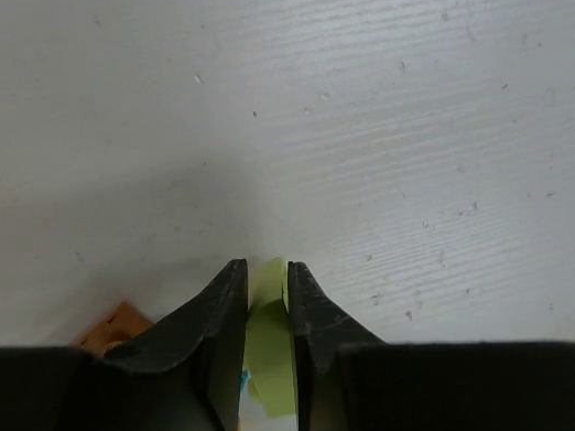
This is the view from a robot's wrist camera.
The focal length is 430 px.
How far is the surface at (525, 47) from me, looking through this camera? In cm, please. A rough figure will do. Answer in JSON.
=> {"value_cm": 18}
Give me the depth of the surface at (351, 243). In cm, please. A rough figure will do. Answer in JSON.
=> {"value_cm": 19}
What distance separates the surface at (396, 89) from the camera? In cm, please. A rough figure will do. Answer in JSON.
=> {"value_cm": 18}
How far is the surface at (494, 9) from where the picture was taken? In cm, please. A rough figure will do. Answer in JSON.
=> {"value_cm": 17}
